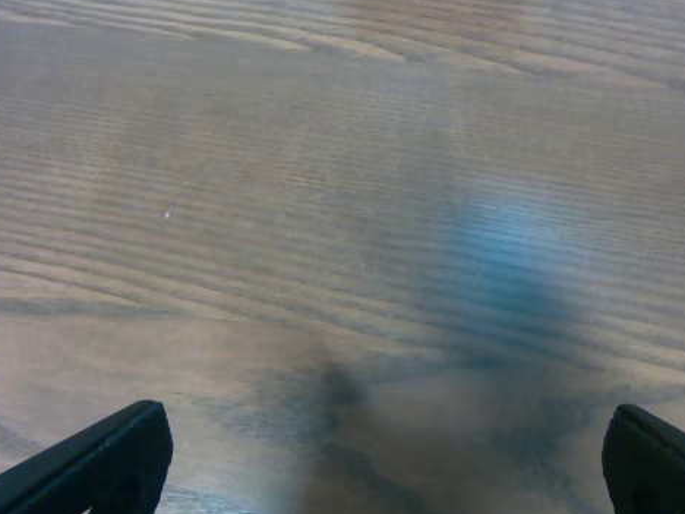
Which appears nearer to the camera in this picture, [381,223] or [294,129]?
[381,223]

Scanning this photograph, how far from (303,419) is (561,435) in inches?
4.07

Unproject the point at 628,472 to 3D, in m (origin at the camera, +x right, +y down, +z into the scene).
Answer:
(0.052, 0.039, 0.082)

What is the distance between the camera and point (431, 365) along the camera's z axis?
0.654ft

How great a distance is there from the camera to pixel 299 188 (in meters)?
0.248

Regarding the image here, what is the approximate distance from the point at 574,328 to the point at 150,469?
0.581 feet

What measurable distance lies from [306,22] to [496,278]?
0.212 m

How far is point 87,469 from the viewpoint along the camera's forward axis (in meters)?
0.074

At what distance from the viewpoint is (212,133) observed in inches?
10.62

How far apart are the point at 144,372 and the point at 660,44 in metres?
0.350

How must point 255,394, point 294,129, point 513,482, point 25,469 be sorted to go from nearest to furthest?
point 25,469, point 513,482, point 255,394, point 294,129

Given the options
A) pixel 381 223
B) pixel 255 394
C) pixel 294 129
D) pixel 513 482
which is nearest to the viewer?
pixel 513 482

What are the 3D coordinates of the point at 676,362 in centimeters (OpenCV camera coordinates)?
(14.4, 4.5, 19.1)

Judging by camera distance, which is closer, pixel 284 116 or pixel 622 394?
pixel 622 394

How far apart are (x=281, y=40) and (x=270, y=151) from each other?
0.302 ft

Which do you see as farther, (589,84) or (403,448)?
(589,84)

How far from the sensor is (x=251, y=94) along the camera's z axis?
11.16 inches

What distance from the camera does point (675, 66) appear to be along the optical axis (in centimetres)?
27.6

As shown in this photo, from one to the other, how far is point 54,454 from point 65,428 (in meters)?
0.148

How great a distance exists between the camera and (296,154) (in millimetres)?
259

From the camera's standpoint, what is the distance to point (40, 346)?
0.216 metres

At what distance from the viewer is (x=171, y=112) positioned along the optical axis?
28.0cm

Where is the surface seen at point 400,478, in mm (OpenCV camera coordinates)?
(22, 85, 180)
